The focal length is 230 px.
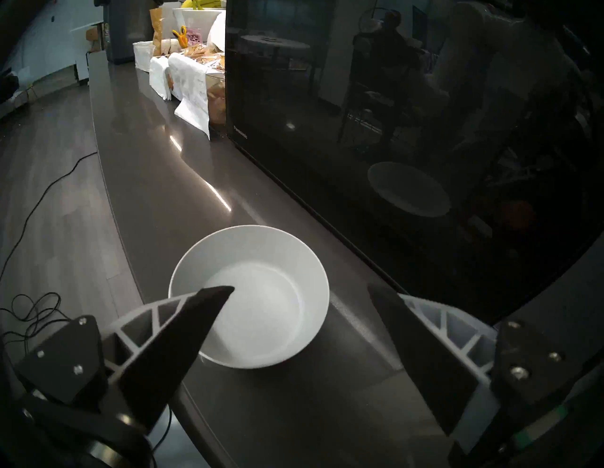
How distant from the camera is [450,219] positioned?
0.533 ft

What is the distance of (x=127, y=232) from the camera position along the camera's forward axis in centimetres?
23.3

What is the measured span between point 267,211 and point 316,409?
0.21 m

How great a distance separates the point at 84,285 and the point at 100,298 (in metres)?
0.14

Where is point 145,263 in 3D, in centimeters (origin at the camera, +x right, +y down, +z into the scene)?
(-15.5, 3.0, 21.3)

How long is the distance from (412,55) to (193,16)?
2.572ft

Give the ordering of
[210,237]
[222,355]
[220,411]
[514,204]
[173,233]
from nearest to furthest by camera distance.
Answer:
[514,204] → [220,411] → [222,355] → [210,237] → [173,233]

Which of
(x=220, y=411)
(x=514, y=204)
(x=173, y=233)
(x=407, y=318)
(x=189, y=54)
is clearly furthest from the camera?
(x=189, y=54)

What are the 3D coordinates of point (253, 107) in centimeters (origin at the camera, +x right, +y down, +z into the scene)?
(-6.3, -16.5, 28.6)

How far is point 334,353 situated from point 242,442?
0.319 ft

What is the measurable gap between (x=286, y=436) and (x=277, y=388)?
0.113ft

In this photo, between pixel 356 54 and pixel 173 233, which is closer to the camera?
pixel 356 54

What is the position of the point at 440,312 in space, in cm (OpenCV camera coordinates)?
(4.9, 2.8, 7.6)

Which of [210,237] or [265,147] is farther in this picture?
[265,147]

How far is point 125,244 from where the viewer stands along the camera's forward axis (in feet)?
0.73

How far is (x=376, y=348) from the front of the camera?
19.8 centimetres

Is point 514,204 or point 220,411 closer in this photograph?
point 514,204

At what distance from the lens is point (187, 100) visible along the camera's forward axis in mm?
407

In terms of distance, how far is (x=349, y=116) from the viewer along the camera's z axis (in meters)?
0.19

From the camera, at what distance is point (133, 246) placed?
8.78 inches

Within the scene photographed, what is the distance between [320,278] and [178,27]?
87.2cm

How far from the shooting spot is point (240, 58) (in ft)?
0.86

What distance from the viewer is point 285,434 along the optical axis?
144 mm
